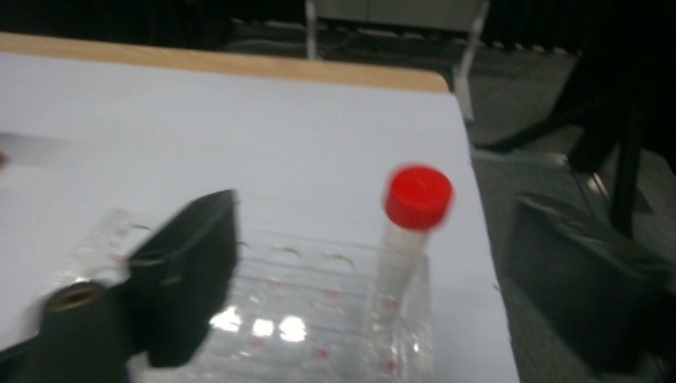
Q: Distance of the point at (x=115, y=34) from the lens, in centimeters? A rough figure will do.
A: Roughly 143 cm
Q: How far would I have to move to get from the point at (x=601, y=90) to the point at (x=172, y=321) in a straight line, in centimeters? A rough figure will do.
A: Roughly 138 cm
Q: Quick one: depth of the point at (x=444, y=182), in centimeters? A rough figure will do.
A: Roughly 11 cm
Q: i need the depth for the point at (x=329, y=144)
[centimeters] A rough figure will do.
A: Roughly 33 cm
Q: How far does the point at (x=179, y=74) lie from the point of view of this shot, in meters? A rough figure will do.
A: Roughly 0.42 m
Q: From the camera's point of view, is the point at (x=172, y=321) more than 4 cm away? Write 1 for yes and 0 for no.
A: 1
